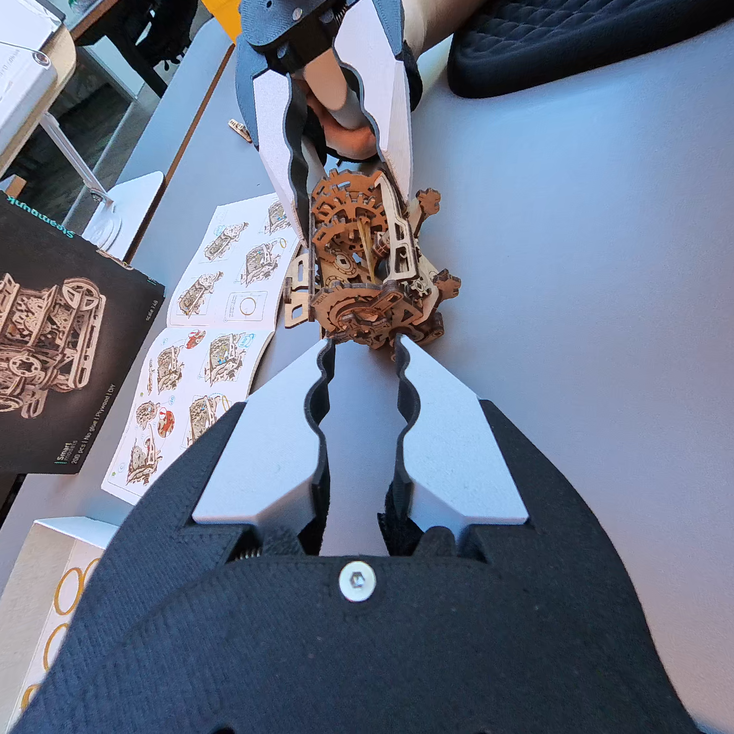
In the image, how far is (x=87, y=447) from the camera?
290 mm

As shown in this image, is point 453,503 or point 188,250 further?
point 188,250

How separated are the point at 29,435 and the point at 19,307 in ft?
0.339

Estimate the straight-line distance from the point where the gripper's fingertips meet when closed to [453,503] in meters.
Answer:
0.099

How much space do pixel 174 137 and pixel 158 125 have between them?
0.342 feet

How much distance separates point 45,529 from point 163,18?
10.379ft

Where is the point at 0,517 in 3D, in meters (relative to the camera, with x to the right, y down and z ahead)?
(-0.385, 0.158, 0.323)

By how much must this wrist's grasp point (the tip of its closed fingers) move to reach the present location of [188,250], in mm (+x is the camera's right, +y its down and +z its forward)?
(-199, -115, 191)

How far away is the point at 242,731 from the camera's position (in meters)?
0.037

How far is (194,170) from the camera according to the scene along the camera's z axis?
40.7 cm

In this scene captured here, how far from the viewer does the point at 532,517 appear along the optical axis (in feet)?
0.207

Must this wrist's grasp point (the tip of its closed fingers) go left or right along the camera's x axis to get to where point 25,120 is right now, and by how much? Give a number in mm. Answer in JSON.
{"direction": "left", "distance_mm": 346}

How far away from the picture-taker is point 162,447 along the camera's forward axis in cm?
25.1

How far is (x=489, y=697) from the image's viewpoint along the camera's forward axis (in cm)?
3.9

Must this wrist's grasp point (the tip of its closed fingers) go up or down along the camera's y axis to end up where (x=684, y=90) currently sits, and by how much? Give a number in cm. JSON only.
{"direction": "up", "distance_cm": 14.3}

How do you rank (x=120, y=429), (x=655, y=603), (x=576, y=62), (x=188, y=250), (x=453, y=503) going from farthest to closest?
(x=188, y=250)
(x=120, y=429)
(x=576, y=62)
(x=655, y=603)
(x=453, y=503)

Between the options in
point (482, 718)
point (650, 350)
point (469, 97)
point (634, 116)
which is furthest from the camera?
point (469, 97)

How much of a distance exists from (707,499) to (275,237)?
1.046 feet

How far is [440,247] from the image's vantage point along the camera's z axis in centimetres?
20.8

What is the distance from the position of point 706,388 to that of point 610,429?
3.9cm

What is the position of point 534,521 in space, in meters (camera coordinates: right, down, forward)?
(0.034, 0.031, 0.062)

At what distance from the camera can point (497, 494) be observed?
2.65 inches

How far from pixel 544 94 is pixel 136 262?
45.2 cm

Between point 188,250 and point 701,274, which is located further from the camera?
point 188,250

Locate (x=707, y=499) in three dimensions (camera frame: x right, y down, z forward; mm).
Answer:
(131, 51, 118)

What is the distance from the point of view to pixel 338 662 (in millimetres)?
42

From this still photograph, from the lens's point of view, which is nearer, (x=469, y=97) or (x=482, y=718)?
(x=482, y=718)
